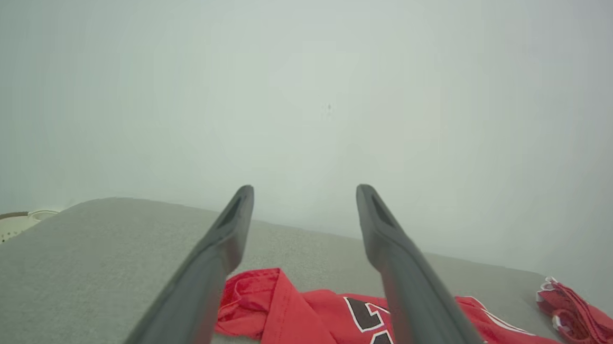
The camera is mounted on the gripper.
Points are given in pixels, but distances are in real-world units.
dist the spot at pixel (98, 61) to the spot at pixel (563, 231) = 134.8 cm.
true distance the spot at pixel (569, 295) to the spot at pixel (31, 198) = 116.0 cm.
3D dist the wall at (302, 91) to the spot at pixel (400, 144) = 28.1 cm.
